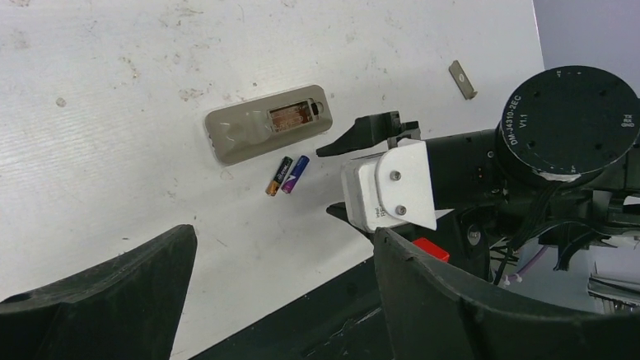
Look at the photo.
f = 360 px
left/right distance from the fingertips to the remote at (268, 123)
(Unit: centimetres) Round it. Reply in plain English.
For the remote at (268, 123): 2 cm left.
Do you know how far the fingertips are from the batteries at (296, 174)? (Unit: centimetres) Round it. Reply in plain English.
About 22 cm from the batteries at (296, 174).
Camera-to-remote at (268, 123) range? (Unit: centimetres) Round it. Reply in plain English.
About 34 cm from the camera.
